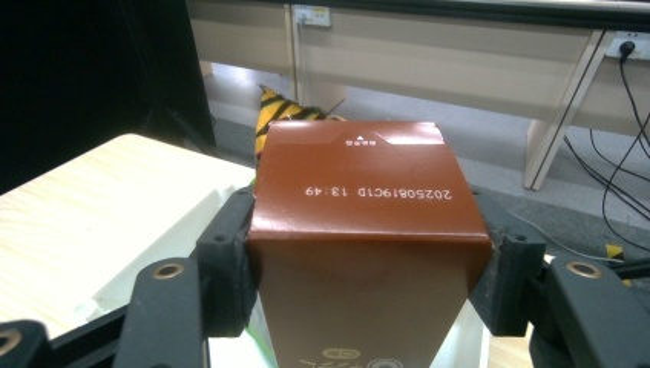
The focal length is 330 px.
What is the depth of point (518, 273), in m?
0.072
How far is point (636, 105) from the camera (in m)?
1.188
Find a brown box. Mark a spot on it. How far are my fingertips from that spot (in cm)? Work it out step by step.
Where the fingertips would meet: pixel (350, 203), depth ≈ 11.2 cm
Brown box: pixel (371, 246), depth ≈ 7.3 cm
Ahead = object depth − fingertip depth = 7.3 − 11.2 = -3.9 cm
Right of the fingertips ≈ 0.2 cm
Down from the fingertips ≈ 0.7 cm
Straight-line distance = √(ahead² + right² + down²) = √((-3.9)² + 0.2² + 0.7²) = 4.0 cm
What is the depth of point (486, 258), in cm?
7.6
